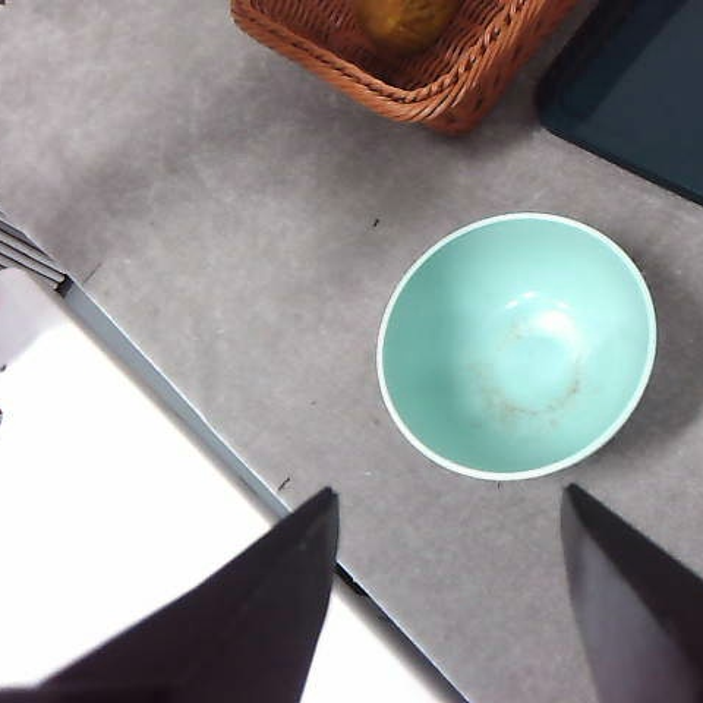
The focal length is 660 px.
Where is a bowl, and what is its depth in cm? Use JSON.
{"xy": [517, 343], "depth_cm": 33.0}
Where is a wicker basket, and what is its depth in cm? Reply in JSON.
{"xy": [443, 88], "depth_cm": 32.5}
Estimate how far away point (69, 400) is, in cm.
41.8
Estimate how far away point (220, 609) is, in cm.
8.1
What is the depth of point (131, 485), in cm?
38.2
